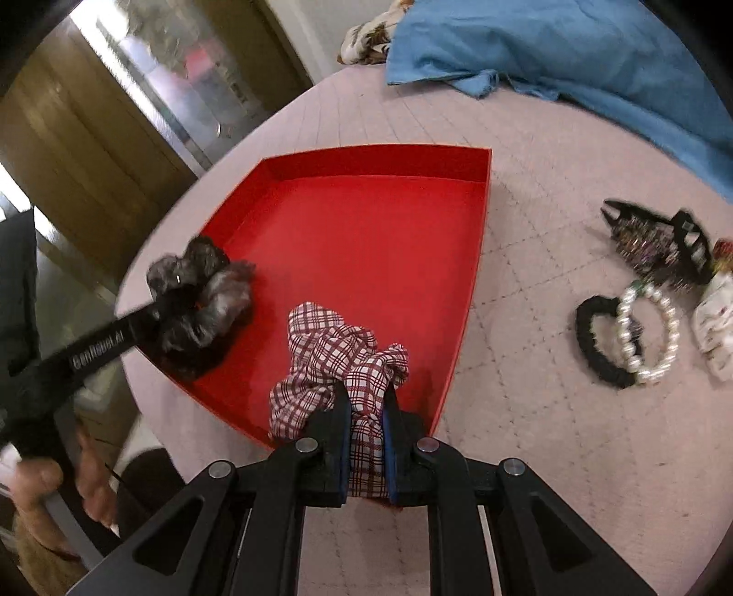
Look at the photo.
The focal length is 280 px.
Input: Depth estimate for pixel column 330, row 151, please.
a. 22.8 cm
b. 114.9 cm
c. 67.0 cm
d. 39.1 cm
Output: a.
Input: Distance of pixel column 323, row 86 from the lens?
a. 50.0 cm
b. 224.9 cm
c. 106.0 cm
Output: a.
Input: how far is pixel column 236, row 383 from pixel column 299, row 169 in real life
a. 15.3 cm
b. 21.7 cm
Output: b.
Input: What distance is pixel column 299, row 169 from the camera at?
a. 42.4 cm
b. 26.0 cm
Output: b.
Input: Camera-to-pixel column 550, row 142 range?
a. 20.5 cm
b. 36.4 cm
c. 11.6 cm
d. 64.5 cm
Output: a.
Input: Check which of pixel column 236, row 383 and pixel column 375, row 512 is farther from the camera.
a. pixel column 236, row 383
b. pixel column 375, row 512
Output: a.
